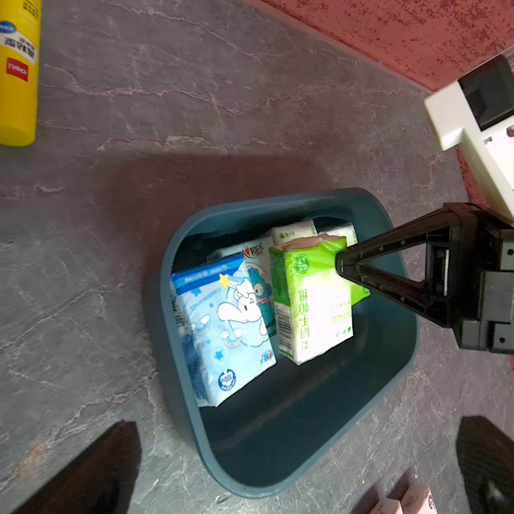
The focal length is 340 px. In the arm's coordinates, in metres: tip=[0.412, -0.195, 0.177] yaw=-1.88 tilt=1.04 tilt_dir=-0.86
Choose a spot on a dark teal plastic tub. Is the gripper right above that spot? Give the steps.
Dark teal plastic tub: at (258, 439)
Where the gripper would land: (126, 404)
Offset right in the picture ≈ 0.090 m
Offset up in the picture ≈ -0.026 m
Picture right, in the arm's axes = (cos(yaw), sin(yaw)) = (cos(-1.88), sin(-1.88)) = (-0.304, -0.953)
Picture up, in the arm's axes = (-sin(yaw), cos(yaw)) = (0.953, -0.304)
Move = offset right * picture right + offset up * picture up = 0.090 * (-0.304, -0.953) + (-0.026) * (0.953, -0.304) = (-0.052, -0.078) m
New position = tip + move = (0.412, -0.195) + (-0.052, -0.078) = (0.360, -0.273) m
Length of the move = sqrt((-0.052)^2 + (-0.078)^2) = 0.094 m
Lined up (within 0.02 m)? 0.094 >= 0.02, so no
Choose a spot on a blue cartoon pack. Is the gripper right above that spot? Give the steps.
Blue cartoon pack: at (228, 354)
Where the gripper would land: (126, 404)
Offset right in the picture ≈ 0.033 m
Offset up in the picture ≈ 0.026 m
Picture right, in the arm's axes = (cos(yaw), sin(yaw)) = (cos(-1.88), sin(-1.88)) = (-0.304, -0.953)
Picture up, in the arm's axes = (-sin(yaw), cos(yaw)) = (0.953, -0.304)
Move = offset right * picture right + offset up * picture up = 0.033 * (-0.304, -0.953) + 0.026 * (0.953, -0.304) = (0.015, -0.039) m
New position = tip + move = (0.412, -0.195) + (0.015, -0.039) = (0.427, -0.234) m
Length of the move = sqrt(0.015^2 + (-0.039)^2) = 0.042 m
Lined up (within 0.02 m)? 0.042 >= 0.02, so no
